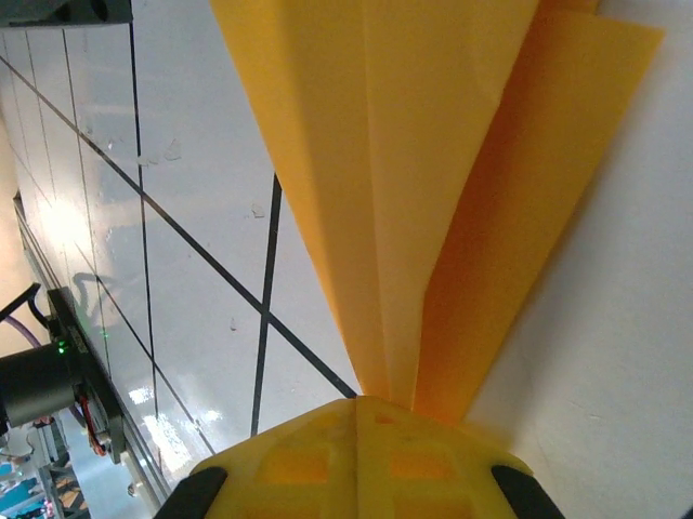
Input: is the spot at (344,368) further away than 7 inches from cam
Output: No.
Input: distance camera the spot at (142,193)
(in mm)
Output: It's about 187 millimeters away.
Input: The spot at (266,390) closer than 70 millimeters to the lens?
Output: No.
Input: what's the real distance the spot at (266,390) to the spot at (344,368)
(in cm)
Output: It comes to 4.6 centimeters.
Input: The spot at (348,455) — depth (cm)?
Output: Estimated at 6.7 centimeters.
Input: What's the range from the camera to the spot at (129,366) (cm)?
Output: It's roughly 28.5 centimeters from the lens.
